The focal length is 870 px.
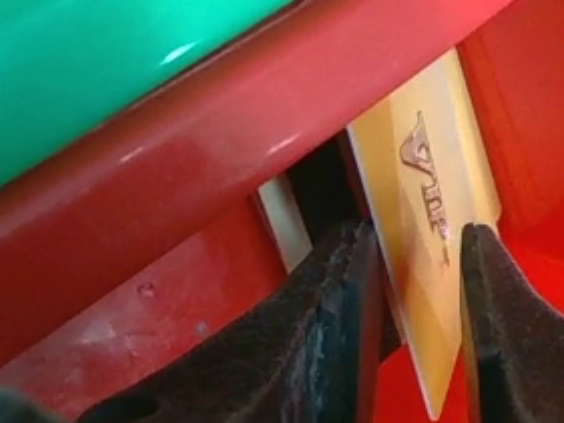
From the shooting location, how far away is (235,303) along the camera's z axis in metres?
0.173

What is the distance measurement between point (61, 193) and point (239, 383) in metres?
0.029

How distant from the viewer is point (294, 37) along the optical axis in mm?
72

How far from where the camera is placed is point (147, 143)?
6.6cm

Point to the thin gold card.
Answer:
[420,181]

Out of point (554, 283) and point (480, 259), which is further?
point (554, 283)

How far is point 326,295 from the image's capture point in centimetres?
10.9

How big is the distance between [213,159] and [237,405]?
0.072ft

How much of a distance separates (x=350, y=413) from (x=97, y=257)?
0.059 meters

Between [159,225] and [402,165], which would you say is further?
[402,165]

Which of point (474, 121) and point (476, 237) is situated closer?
point (476, 237)

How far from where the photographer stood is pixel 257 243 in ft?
0.562

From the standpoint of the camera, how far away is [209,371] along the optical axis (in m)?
0.088

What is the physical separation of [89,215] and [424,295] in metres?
0.096

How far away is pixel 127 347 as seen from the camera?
0.528 feet

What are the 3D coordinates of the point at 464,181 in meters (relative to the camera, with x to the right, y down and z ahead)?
(0.038, -0.006, 0.180)

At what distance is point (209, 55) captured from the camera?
0.070 metres

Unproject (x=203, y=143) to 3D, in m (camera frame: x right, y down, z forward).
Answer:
(-0.006, -0.005, 0.069)
